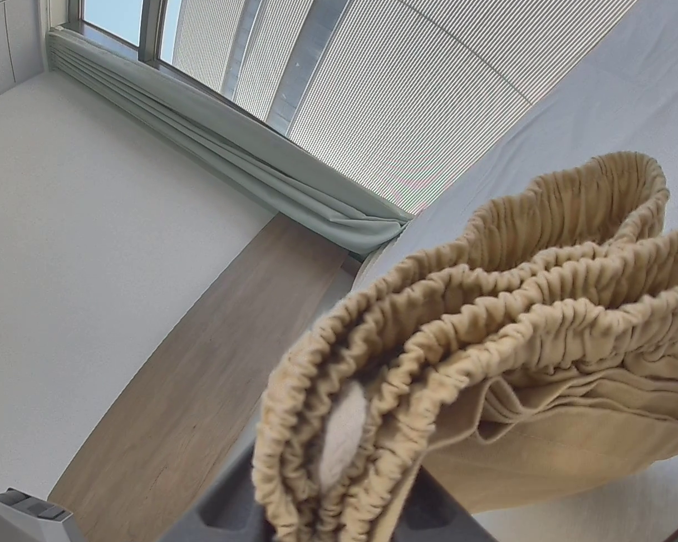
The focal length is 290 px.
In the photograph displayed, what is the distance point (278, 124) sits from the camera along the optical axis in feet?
3.745

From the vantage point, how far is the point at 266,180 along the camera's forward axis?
1.156 meters

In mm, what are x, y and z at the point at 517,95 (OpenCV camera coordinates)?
(580, -558, 754)

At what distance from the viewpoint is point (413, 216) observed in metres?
1.170

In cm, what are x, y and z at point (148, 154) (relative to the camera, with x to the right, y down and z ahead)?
(-93.5, -57.6, 119.0)

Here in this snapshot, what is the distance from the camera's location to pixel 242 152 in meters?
1.126

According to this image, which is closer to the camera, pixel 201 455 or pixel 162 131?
pixel 201 455

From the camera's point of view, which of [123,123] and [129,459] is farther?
[123,123]

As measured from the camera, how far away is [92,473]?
1.851ft

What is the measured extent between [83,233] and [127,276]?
28.7 cm

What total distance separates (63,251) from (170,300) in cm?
49.6

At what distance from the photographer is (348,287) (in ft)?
4.133

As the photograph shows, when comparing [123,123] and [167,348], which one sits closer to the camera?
[167,348]

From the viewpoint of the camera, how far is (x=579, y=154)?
0.388 meters

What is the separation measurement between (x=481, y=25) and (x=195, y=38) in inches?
47.08

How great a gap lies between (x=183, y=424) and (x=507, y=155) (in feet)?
3.969

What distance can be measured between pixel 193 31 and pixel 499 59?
1.274 metres

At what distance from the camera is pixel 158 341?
0.870 m

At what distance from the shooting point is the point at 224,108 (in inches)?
40.91

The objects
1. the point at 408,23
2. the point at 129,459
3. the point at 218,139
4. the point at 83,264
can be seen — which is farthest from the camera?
the point at 218,139

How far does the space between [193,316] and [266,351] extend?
0.962 ft

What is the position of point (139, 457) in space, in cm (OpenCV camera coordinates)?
(-59.1, 56.4, 65.4)

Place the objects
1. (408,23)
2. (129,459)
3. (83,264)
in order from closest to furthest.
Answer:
(129,459) → (408,23) → (83,264)
